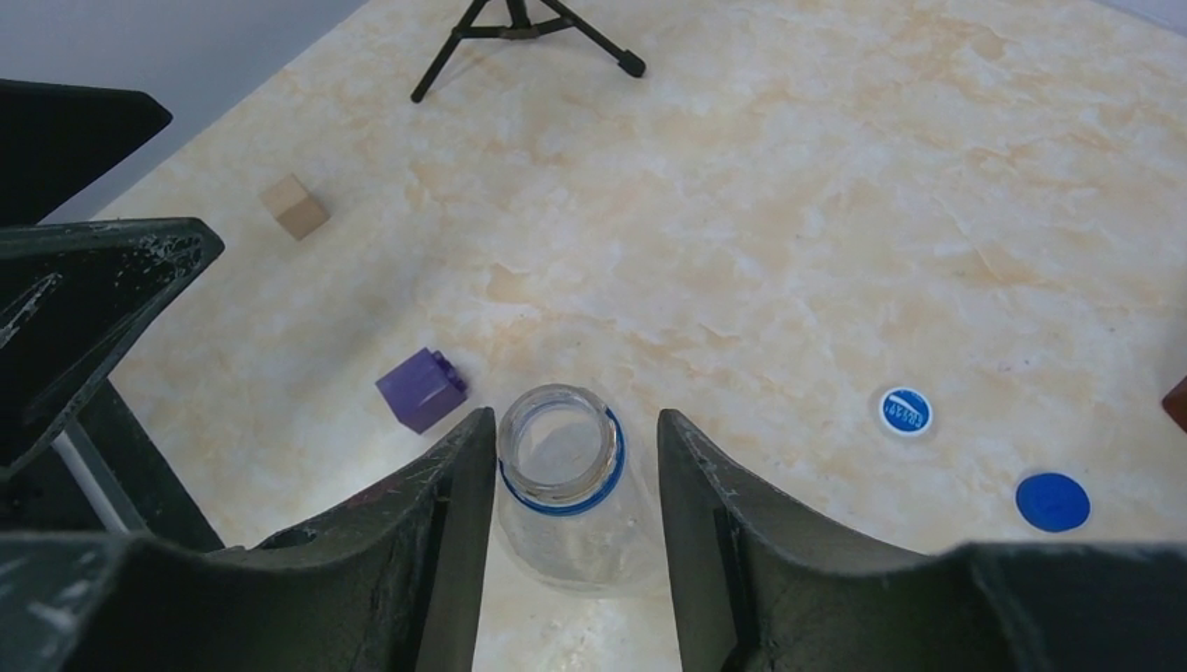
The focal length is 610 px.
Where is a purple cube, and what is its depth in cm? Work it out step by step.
Pixel: (422, 388)
Endpoints: (394, 411), (454, 367)
Size in the image = √((454 - 394)² + (411 - 367)²) = 74 px
Actual size ≈ 4.3 cm
Depth = focal length · actual size / size in the image = 610 · 4.3 / 74 = 35.4 cm
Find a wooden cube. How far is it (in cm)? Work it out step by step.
Pixel: (298, 213)
Endpoints: (276, 184), (312, 230)
Size in the image = √((312 - 276)² + (230 - 184)²) = 58 px
Actual size ≈ 4.1 cm
Depth = focal length · actual size / size in the image = 610 · 4.1 / 58 = 43.1 cm
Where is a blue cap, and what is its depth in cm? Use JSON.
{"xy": [1053, 497], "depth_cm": 31.6}
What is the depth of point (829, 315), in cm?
38.2
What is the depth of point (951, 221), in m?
0.397
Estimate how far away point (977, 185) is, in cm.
40.4
